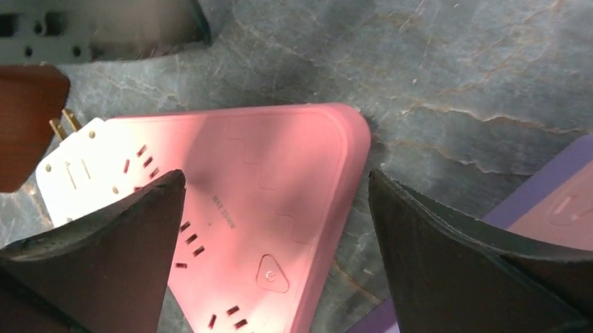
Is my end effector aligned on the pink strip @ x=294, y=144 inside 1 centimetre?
No.
